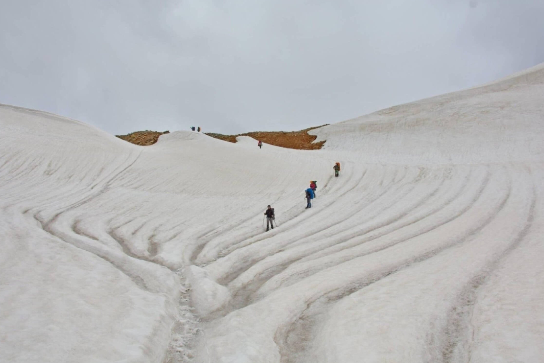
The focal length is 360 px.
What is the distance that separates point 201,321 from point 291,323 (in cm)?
203

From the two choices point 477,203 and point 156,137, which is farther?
point 156,137

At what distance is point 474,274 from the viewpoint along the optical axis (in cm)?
927

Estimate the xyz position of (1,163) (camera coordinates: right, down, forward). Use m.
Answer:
(-17.56, -1.18, 23.34)

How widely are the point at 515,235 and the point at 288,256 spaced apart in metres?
7.83

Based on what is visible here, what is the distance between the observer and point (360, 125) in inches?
1741

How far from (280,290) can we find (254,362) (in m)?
3.28

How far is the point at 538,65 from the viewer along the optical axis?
4960cm

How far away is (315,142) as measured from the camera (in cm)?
4497

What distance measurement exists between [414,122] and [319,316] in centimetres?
3715

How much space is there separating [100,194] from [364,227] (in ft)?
51.5

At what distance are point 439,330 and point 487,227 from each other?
28.6ft

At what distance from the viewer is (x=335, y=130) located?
45669mm

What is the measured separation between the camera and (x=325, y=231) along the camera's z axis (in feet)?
51.2

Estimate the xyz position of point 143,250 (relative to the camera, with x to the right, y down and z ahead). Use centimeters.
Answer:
(-477, 256, 1339)

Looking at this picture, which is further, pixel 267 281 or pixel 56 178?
pixel 56 178

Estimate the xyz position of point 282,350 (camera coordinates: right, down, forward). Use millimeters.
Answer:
(201, 3127, 6696)

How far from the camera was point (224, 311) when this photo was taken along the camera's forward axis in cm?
872

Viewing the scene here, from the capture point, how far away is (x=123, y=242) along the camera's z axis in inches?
565

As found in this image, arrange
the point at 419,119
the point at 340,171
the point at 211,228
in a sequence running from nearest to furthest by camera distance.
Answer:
the point at 211,228 → the point at 340,171 → the point at 419,119

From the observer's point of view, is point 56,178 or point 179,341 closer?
point 179,341

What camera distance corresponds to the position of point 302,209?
20.3 m

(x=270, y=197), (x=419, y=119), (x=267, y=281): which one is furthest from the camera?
(x=419, y=119)
